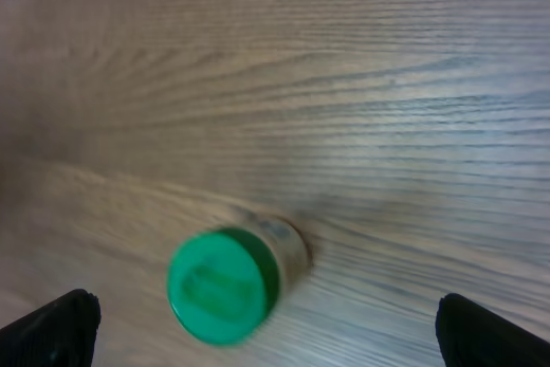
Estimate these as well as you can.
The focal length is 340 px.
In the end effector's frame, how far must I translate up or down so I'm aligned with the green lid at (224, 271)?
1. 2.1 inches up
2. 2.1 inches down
2.
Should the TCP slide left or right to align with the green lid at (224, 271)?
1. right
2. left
2.
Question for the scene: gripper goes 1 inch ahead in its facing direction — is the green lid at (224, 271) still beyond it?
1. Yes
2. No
1.
